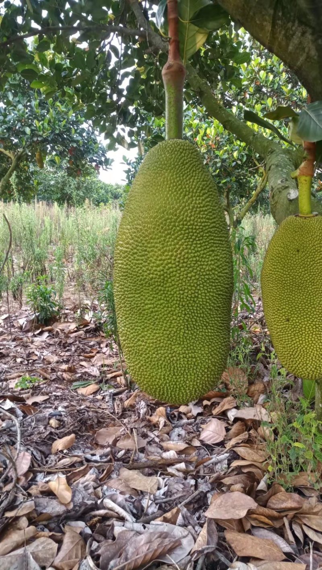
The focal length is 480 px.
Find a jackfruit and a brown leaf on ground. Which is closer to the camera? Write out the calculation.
Jackfruit: at (173, 276), depth: about 99.6 cm
Brown leaf on ground: at (253, 546), depth: about 116.5 cm
Depths: 99.6 < 116.5
Answer: jackfruit
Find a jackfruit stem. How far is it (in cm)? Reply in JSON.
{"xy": [306, 178], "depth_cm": 101.1}
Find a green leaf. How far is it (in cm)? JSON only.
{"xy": [263, 124], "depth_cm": 102.1}
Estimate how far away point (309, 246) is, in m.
0.983
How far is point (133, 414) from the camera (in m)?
1.817
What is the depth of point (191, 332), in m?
1.005
